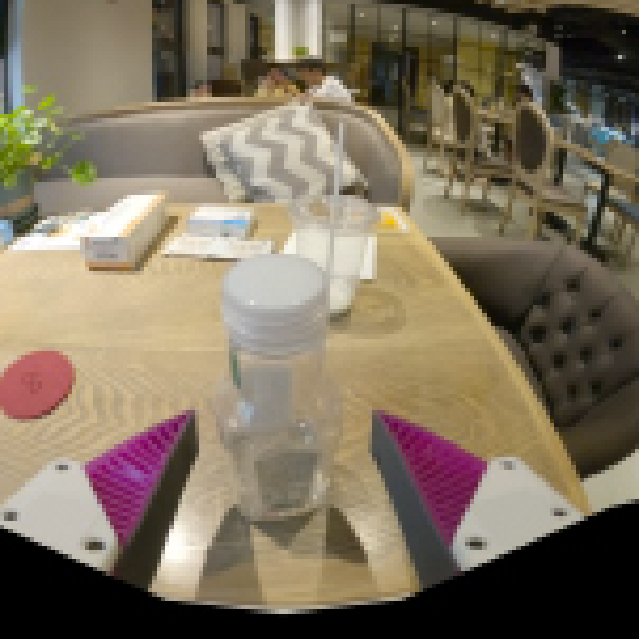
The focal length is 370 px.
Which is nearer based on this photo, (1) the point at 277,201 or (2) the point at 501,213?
(1) the point at 277,201

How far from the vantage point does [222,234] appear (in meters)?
0.517

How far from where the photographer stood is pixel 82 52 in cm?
156.9

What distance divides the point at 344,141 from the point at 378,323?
3.696ft

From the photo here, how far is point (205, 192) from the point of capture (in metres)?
1.253

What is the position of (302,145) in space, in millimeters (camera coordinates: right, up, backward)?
(-50, 599, -1186)

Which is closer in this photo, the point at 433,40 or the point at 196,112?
the point at 196,112

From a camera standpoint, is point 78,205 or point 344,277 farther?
point 78,205

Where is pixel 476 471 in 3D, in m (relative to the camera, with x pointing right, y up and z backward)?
(0.051, -0.050, -0.105)

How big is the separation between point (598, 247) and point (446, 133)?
1.846 metres

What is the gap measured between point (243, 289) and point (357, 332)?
9.92 inches

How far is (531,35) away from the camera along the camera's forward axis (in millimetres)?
3959

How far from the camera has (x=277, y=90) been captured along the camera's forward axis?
3.192 m

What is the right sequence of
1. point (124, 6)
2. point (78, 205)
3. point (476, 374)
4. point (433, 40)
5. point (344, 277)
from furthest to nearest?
point (433, 40), point (124, 6), point (78, 205), point (344, 277), point (476, 374)

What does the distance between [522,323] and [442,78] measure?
19.346 feet

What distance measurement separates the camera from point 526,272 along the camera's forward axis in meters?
0.739

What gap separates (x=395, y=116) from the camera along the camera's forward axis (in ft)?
17.409

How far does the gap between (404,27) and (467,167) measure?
3.936 metres

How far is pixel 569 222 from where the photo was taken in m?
2.697

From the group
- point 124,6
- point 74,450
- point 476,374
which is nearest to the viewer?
point 74,450

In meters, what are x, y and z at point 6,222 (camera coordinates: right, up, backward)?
(-0.550, 0.156, -0.459)

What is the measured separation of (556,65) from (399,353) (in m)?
6.824

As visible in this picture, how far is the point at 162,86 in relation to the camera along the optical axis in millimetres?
3237
